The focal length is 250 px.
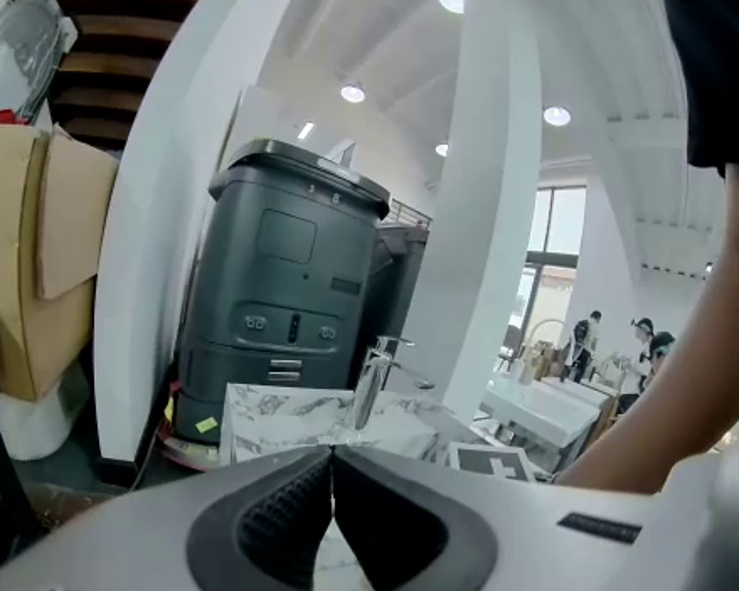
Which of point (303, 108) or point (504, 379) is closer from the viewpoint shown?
point (504, 379)

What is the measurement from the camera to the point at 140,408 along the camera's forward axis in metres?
0.512

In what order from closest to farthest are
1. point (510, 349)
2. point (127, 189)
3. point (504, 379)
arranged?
point (127, 189)
point (504, 379)
point (510, 349)

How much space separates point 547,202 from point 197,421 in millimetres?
7078

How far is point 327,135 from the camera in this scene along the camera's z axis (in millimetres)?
4609

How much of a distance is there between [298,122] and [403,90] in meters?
2.382

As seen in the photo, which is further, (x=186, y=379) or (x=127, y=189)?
(x=186, y=379)

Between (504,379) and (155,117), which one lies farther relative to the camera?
(504,379)

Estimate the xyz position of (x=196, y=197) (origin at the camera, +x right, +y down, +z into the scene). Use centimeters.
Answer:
(-75.4, -45.9, 95.4)

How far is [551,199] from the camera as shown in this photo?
206.44 inches

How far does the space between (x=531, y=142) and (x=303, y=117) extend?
16.236 feet

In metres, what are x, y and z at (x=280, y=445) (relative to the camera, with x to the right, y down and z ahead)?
(-0.120, 0.209, 0.304)

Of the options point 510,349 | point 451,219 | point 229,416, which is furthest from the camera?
point 510,349

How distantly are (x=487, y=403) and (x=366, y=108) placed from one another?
19.084 feet

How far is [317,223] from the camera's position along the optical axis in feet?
2.328

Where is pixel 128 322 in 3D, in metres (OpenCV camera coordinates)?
(-0.527, 0.048, 0.414)

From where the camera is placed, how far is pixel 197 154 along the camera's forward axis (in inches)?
29.37

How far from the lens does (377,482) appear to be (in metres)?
0.070

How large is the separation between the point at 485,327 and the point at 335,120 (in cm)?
534.4

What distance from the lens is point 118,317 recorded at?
400mm

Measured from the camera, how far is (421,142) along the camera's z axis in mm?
5248

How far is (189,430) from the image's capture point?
590 mm

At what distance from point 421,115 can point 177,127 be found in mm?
5902
